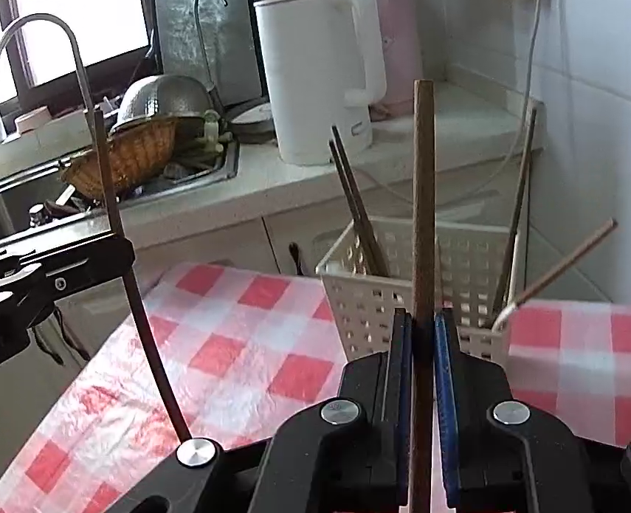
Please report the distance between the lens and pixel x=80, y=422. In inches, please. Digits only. 18.1
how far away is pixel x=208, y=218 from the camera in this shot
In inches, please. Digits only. 25.3
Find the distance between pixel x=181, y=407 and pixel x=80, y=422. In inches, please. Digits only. 5.5
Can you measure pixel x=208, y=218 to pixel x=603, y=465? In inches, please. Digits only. 24.4
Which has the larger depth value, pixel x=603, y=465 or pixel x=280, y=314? pixel x=280, y=314
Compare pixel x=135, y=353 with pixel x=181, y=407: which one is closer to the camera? pixel x=181, y=407
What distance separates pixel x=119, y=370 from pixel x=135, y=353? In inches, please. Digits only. 1.2
